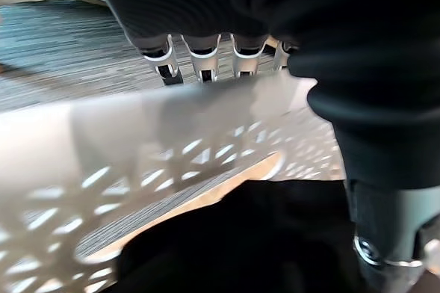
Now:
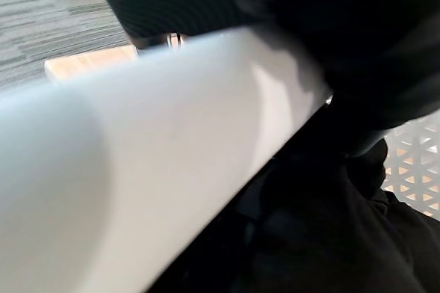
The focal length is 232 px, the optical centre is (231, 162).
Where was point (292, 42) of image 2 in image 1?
moved
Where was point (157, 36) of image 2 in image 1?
moved
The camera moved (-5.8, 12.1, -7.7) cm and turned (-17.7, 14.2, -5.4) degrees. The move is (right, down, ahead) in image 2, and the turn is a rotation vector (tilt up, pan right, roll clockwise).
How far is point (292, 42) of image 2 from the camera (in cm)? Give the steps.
Match in image 1: it moved, so can't triangulate
Depth ~ 6.8 cm
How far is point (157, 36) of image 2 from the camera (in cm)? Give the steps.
Match in image 1: it moved, so can't triangulate
Depth ~ 7.1 cm
